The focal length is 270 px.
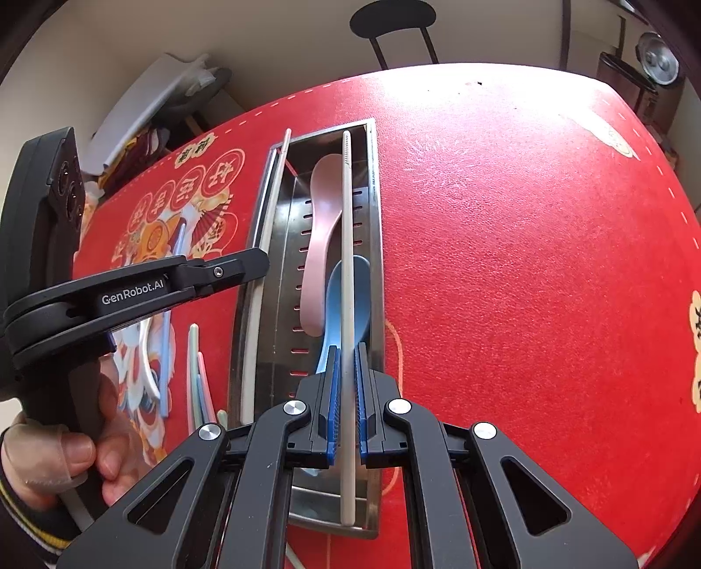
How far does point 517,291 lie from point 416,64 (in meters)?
1.067

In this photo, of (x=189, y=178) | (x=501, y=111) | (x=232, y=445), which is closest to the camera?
(x=232, y=445)

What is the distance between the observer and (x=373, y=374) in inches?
3.81

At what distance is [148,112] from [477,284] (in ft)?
3.277

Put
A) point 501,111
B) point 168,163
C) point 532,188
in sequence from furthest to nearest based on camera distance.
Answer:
point 168,163, point 501,111, point 532,188

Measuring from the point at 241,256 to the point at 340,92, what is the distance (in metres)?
0.282

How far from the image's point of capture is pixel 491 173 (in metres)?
0.184

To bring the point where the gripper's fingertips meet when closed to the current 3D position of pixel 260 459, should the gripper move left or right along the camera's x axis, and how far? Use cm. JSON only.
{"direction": "left", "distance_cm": 2.3}

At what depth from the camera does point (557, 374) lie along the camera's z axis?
127 mm

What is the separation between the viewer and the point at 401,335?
0.556 ft

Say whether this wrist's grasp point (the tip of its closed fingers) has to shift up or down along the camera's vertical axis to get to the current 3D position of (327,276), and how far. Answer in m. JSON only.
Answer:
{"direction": "up", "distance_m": 0.046}

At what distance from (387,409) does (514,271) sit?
0.455ft

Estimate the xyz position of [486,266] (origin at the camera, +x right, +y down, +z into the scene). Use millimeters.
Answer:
(95, -17, 165)

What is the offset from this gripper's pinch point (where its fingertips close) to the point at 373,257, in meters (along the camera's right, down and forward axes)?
(0.015, -0.055, 0.019)

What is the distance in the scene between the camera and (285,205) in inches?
8.86

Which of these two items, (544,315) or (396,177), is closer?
(544,315)

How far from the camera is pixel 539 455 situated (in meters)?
0.113

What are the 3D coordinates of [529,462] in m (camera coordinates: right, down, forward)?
(0.049, 0.046, 0.049)

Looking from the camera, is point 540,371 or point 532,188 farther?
point 532,188

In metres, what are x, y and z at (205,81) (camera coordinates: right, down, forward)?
(-0.469, -0.703, 0.611)

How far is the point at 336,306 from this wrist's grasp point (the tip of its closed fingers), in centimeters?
5.1

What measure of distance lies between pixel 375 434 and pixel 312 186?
0.640ft

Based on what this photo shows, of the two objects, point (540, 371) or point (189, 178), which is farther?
point (189, 178)

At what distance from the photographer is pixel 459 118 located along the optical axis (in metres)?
0.213

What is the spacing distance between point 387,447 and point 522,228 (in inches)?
6.95

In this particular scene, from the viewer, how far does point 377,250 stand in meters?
0.149

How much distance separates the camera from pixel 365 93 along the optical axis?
0.881ft
